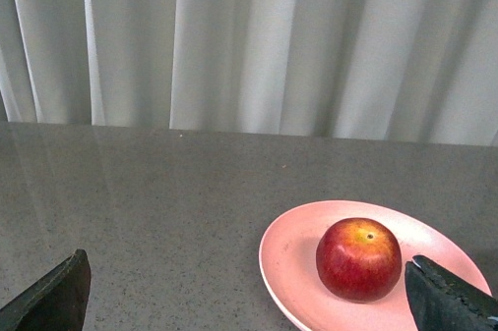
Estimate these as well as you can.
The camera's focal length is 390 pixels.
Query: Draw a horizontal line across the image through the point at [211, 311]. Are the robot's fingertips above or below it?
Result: above
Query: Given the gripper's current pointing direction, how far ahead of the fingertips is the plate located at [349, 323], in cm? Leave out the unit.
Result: 17.4
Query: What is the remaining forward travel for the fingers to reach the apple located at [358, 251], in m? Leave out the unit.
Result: 0.203
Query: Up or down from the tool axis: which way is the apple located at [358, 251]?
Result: down
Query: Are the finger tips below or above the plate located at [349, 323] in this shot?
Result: above
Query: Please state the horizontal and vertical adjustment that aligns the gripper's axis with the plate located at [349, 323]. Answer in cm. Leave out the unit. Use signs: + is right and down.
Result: 12.4, 22.6
